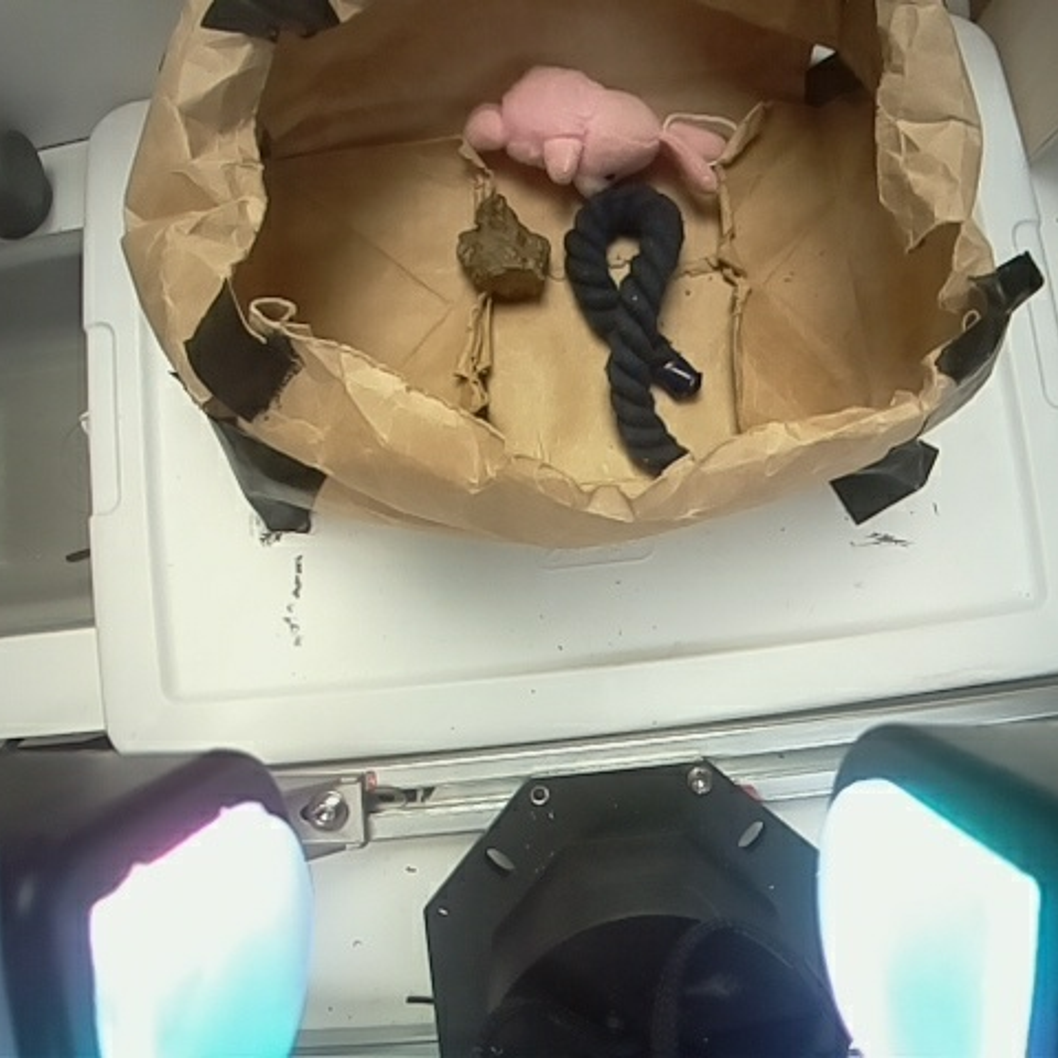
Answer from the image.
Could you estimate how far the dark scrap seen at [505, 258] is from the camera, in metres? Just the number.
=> 0.269
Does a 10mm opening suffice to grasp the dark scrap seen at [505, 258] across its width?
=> no
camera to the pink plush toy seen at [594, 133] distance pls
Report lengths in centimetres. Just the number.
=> 27.0
